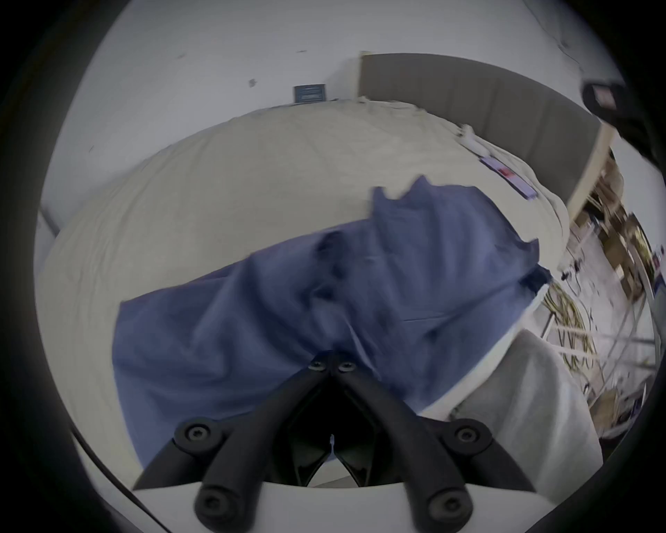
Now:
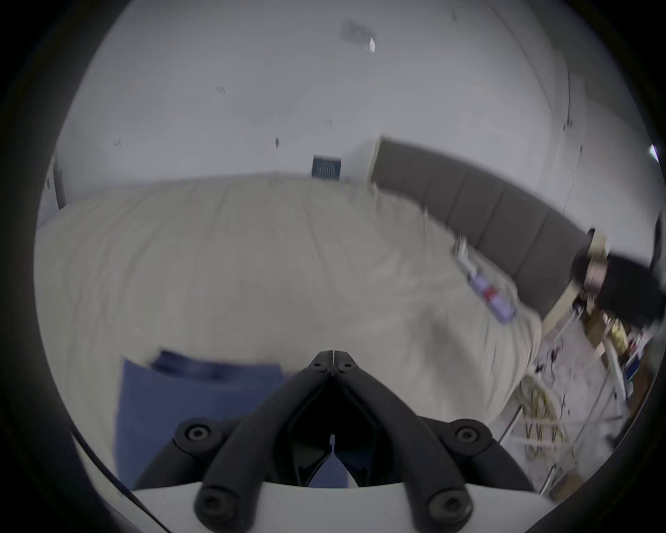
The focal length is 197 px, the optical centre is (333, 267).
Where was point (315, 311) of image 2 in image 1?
[314, 184]
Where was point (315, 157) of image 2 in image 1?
[296, 87]
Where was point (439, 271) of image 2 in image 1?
[447, 152]
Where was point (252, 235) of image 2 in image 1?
[240, 150]
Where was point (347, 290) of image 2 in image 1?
[347, 165]
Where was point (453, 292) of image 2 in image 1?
[467, 168]
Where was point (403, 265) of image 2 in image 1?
[406, 146]
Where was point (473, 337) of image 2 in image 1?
[499, 206]
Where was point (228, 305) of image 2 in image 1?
[220, 202]
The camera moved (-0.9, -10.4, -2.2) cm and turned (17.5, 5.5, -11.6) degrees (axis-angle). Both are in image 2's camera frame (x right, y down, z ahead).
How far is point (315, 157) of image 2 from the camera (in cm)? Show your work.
Same point in image 1: (296, 87)
Lens distortion: too large to triangulate
Depth by eye ≈ 103.1 cm
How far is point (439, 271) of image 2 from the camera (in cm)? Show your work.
Same point in image 1: (447, 152)
Lens distortion: too large to triangulate
Depth by eye ≈ 46.8 cm
